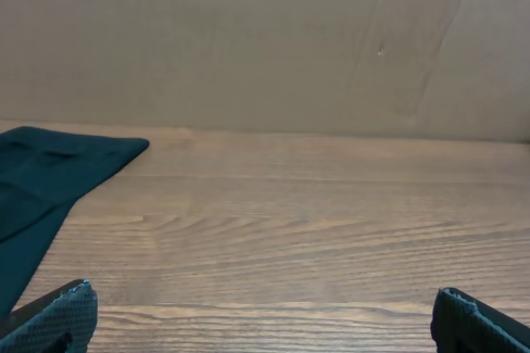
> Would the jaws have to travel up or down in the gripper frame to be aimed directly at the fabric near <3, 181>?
down
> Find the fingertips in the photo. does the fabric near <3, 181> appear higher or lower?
higher
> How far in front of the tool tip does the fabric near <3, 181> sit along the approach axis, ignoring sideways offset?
0.282 m
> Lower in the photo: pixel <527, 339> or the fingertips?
pixel <527, 339>
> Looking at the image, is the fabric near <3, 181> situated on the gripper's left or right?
left
